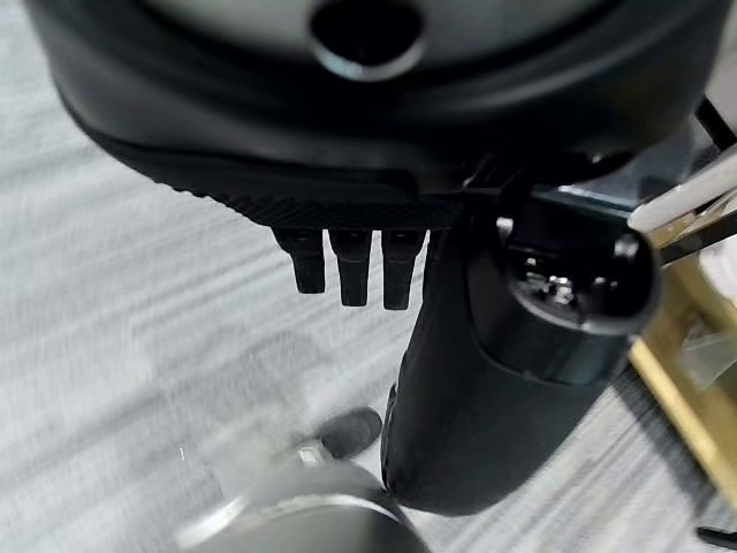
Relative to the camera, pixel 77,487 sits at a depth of 18.1in.
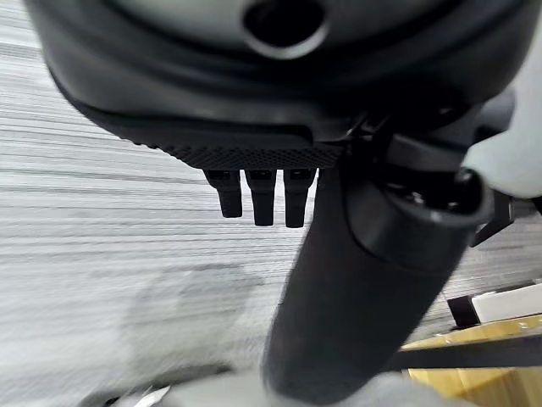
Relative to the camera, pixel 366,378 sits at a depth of 3.6in.
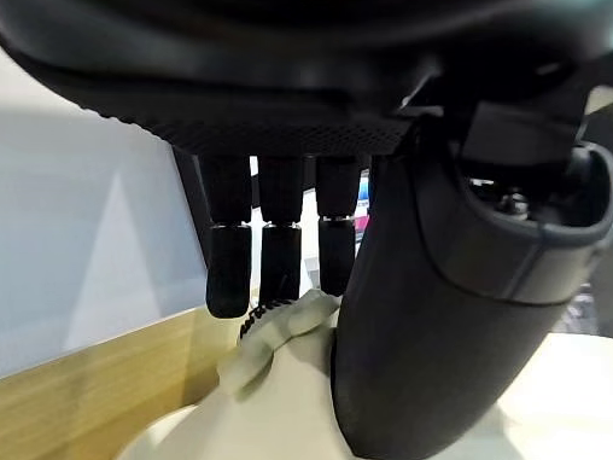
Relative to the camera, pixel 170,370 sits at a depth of 9.6in.
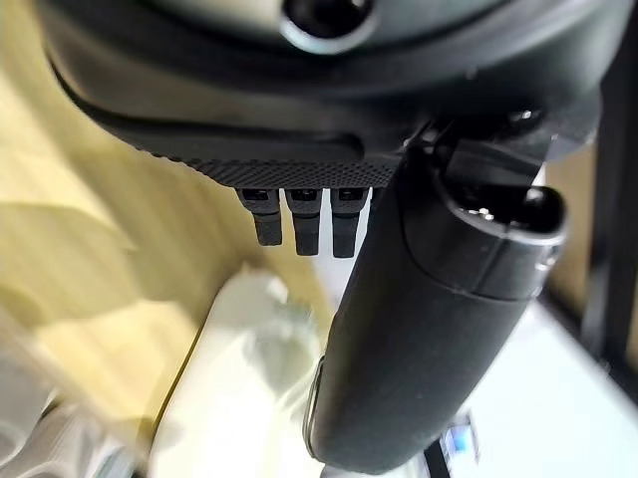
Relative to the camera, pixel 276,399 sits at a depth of 10.5in.
